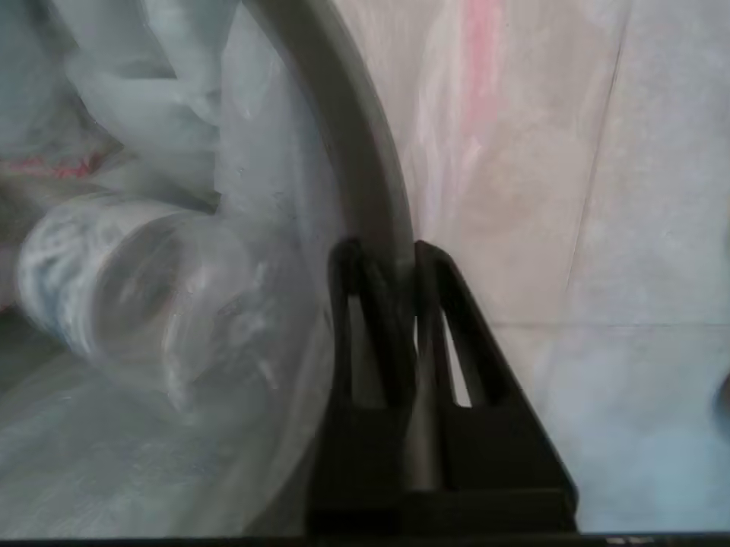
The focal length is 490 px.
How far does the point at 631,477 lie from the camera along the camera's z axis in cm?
55.1

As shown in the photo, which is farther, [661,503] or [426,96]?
[661,503]

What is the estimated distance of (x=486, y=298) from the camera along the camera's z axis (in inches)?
17.35

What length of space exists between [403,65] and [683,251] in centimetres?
32.1

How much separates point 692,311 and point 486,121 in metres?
0.301

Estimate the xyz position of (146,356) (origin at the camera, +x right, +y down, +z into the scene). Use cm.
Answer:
(-6.6, 2.5, 14.7)

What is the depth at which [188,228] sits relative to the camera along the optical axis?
0.490ft

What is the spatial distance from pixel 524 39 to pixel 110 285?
350 mm

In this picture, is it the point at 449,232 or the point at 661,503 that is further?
the point at 661,503

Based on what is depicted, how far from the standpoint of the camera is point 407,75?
0.365m

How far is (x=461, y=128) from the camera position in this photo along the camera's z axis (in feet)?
1.259

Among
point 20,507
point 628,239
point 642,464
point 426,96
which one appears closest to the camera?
point 20,507

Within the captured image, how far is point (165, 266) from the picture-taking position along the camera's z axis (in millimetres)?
148

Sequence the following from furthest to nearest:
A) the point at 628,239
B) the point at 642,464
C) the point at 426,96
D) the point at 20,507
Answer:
the point at 642,464 → the point at 628,239 → the point at 426,96 → the point at 20,507

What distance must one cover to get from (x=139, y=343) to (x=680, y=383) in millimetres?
558

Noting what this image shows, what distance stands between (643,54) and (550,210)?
0.141 m

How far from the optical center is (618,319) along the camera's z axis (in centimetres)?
47.4

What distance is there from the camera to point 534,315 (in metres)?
0.455

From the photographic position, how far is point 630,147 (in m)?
0.414

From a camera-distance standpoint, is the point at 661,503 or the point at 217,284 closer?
the point at 217,284

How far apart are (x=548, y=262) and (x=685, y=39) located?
20.9 centimetres

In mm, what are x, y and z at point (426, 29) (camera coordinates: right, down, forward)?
(45, -179, 355)

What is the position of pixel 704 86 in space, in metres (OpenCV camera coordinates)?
(0.287, -0.158, 0.406)
